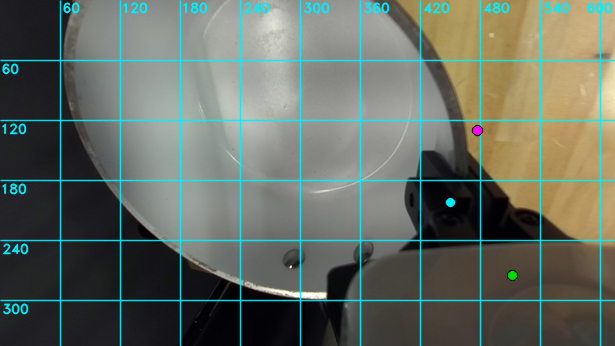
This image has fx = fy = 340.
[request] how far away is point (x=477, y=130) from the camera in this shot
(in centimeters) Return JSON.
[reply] {"answer_cm": 35.6}
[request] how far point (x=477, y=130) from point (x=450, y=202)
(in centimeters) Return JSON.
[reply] {"answer_cm": 27.4}
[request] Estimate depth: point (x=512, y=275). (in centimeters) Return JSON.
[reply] {"answer_cm": 7.1}
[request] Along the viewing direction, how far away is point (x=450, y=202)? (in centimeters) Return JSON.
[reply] {"answer_cm": 12.1}
